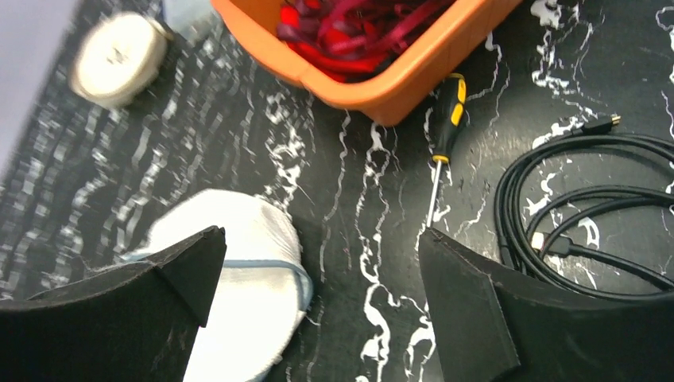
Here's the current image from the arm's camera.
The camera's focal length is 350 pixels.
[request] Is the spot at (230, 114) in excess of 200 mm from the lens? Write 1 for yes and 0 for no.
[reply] 1
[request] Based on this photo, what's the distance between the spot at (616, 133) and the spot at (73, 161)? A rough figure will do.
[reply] around 705 mm
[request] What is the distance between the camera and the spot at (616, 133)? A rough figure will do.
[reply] around 272 mm
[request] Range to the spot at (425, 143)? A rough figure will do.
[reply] around 337 mm
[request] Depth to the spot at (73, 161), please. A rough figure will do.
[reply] around 550 mm
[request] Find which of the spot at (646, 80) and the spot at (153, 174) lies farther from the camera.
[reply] the spot at (153, 174)
